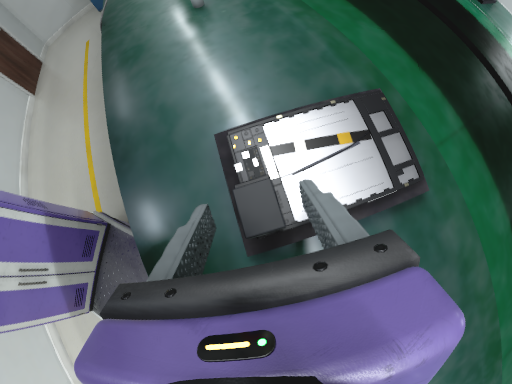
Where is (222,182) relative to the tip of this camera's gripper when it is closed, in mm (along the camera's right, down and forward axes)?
(-41, -23, 88)

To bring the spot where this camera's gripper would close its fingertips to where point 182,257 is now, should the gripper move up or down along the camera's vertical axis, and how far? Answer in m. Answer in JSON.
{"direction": "down", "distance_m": 0.023}

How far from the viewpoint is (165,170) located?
0.945ft

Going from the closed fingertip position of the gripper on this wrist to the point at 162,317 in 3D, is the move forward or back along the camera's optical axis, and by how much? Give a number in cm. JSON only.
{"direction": "back", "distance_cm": 12.6}

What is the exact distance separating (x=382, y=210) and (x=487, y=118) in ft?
1.024

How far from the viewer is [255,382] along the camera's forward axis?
31 millimetres

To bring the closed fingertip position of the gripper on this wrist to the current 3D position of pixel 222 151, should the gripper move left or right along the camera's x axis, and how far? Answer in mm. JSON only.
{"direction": "left", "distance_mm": 40}

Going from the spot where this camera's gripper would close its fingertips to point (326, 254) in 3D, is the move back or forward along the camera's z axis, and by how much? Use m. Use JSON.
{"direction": "back", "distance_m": 0.116}

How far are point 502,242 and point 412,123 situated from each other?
249 mm

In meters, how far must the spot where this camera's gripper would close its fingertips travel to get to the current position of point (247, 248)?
0.072

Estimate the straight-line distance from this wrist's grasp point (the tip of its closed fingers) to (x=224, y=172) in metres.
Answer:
0.088

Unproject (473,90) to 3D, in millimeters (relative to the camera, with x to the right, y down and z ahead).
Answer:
(402, -188, 252)

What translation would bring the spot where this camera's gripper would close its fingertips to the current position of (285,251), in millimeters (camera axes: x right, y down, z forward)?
(33, 55, 62)

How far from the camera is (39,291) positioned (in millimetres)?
515

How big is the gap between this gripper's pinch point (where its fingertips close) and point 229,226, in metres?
0.087

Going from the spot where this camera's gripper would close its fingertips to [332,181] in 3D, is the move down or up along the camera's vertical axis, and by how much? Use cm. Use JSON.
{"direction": "up", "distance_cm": 2.3}

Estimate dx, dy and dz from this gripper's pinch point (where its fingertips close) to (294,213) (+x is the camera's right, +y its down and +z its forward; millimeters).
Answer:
(40, 11, 49)

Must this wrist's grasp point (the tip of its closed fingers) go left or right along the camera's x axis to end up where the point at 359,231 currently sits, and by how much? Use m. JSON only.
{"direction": "right", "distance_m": 0.046}

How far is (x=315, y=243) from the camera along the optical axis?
0.804 ft

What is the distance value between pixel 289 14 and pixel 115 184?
1256 mm
